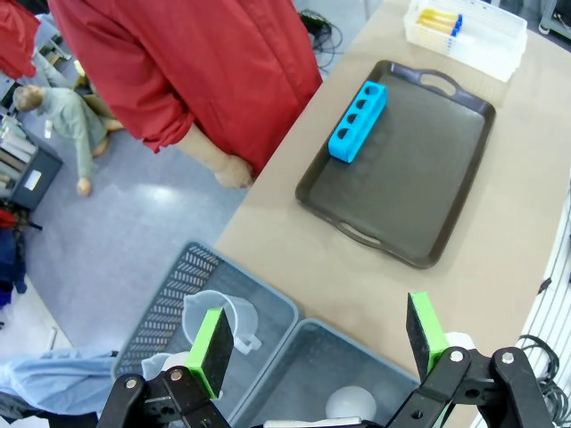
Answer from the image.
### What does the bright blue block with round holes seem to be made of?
It seems to be made of plastic.

### How far is it from the tray seen at (419, 170) over to the point at (150, 265)? Reply in plain English.
The distance from the tray seen at (419, 170) to the point at (150, 265) is 157.0 centimeters.

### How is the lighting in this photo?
Bright and fairly even indoor light

### How far into the scene is the point at (434, 374), counting from the camera? Reply in plain English.
Seen from the camera, the point at (434, 374) lies at a depth of 7.8 centimeters.

### Is the tray seen at (419, 170) nearer to the camera than the point at (150, 265), or the other way round? Reply in plain English.
Between the tray seen at (419, 170) and the point at (150, 265), the nearer to the camera turns out to be the tray seen at (419, 170).

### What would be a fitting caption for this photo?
Robot gripper above bins beside a worktop

